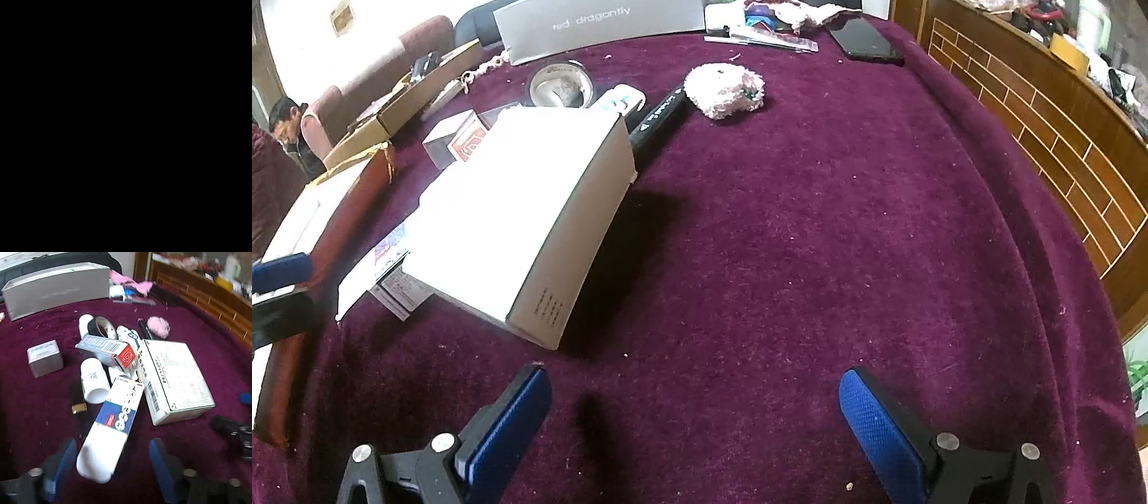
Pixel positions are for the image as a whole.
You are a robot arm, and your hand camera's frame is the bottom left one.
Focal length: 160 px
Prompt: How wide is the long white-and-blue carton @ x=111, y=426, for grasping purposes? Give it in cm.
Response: around 3.5 cm

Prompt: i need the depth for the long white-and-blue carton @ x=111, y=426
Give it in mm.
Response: around 154 mm

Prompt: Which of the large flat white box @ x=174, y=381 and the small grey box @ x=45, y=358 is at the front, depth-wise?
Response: the large flat white box

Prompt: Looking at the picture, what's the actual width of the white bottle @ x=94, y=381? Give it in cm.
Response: around 3.4 cm

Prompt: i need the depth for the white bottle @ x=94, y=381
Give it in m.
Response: around 0.193 m

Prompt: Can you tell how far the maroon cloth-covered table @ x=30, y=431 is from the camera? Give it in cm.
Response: around 17.9 cm

